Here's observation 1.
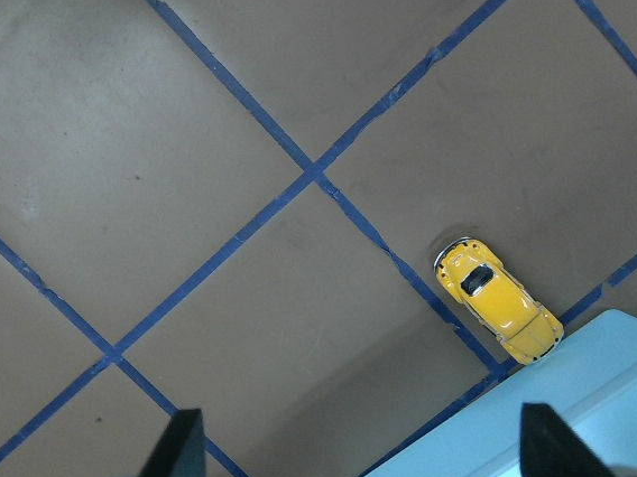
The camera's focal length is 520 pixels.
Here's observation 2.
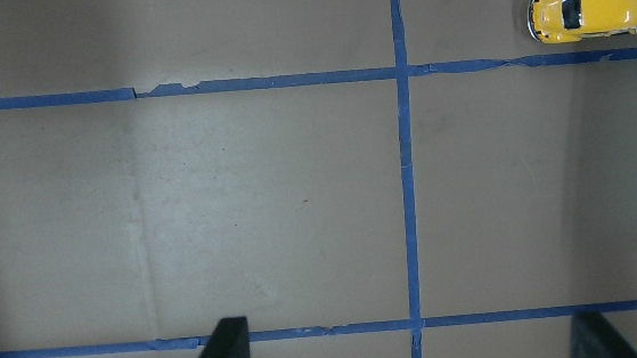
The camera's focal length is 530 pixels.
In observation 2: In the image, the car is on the right.
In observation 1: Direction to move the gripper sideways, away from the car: left.
